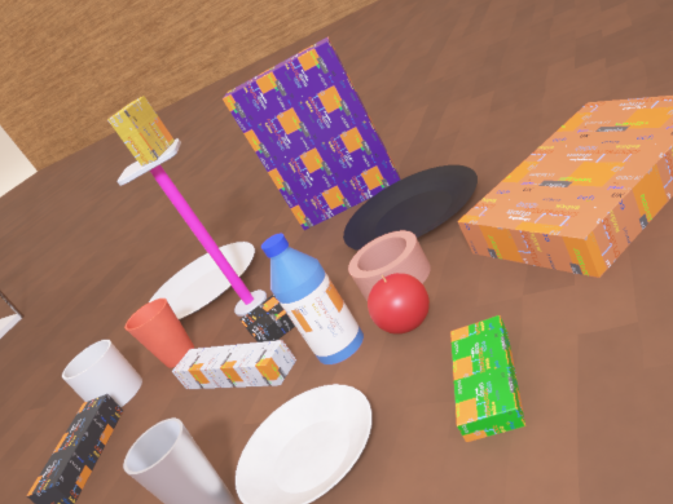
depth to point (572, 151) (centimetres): 79.1
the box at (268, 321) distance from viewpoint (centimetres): 88.5
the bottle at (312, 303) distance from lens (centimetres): 72.5
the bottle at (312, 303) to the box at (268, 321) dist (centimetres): 17.9
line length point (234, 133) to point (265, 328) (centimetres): 165.8
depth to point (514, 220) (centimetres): 72.4
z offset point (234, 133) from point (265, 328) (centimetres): 152.5
